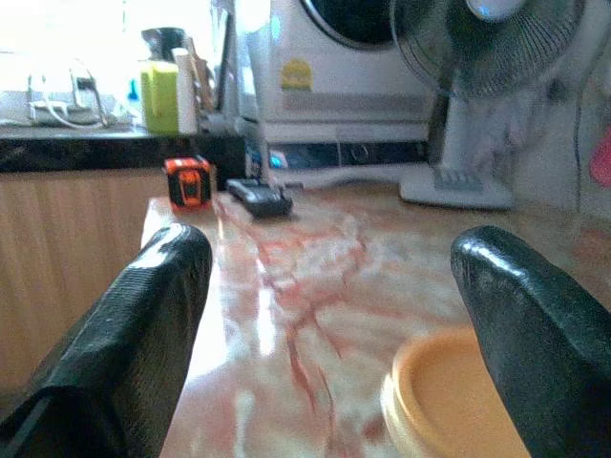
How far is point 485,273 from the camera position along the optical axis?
0.283ft

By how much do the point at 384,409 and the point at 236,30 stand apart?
3.187ft

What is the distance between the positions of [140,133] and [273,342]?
0.883 metres

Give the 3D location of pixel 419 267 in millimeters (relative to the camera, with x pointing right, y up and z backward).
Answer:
(137, -49, -481)

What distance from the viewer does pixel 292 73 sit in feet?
2.789

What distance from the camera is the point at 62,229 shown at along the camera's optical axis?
982 mm

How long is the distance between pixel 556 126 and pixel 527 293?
94.5cm

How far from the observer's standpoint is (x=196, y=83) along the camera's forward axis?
100.2 centimetres

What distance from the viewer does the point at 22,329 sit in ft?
3.407

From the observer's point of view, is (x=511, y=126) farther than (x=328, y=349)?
Yes

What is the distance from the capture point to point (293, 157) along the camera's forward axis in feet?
3.164

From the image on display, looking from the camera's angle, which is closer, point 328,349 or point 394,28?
point 328,349

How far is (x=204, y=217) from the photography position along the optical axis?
0.644 meters

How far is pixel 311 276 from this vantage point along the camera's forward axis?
0.446 meters

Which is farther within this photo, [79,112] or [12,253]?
[79,112]

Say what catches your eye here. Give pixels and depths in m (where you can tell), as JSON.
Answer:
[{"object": "orange lid", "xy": [457, 405]}, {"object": "dark handset", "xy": [259, 197], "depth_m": 0.658}, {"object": "white appliance", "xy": [344, 56]}]

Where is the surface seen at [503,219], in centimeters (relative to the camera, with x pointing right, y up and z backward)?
(35.5, 1.5, -70.9)

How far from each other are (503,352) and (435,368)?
0.564 ft
